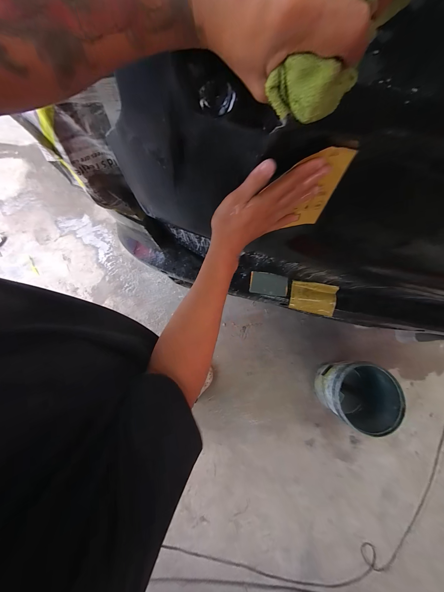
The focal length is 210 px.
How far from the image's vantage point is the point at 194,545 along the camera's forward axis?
1055mm

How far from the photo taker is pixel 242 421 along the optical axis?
1174 mm

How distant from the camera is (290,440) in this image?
1.16 meters

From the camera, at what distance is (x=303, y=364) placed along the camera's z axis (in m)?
1.25

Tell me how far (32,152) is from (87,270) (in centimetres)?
99.9

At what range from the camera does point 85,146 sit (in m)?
0.34

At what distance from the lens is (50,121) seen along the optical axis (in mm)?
298

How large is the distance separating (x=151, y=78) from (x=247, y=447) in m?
1.43

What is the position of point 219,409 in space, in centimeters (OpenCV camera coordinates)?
(-1.5, 64.5, 119.5)

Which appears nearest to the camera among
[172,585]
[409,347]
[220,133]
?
[220,133]

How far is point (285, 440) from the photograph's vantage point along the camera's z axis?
1.16 metres

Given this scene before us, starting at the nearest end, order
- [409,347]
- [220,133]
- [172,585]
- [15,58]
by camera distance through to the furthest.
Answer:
[15,58]
[220,133]
[172,585]
[409,347]

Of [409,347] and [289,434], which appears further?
[409,347]

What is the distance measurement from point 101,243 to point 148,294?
0.48m

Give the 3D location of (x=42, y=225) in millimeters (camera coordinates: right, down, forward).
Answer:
(-1178, -463, 1374)

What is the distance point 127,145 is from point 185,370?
0.33m

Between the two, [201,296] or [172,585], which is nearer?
[201,296]

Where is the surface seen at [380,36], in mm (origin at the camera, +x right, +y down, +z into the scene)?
(126, -206, 166)

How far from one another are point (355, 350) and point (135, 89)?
1419 millimetres

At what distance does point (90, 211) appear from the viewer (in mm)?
1431

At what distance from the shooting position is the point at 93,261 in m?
1.35

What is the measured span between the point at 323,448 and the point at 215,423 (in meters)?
0.61
